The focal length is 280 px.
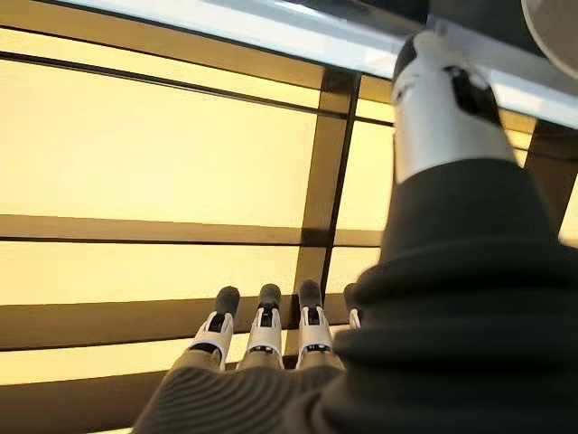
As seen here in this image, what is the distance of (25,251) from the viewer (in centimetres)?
36.4

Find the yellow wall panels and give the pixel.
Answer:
[153, 135]

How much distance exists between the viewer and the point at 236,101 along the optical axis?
0.383 m

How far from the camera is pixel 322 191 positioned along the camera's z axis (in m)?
0.445

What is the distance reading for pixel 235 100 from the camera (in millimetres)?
382

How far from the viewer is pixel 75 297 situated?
39.6cm

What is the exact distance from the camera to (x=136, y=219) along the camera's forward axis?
0.383 meters

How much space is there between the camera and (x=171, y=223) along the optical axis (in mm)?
399

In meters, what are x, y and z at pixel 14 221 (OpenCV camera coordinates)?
(-0.335, -0.001, 0.344)

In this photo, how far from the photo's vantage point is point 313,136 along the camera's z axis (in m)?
0.425
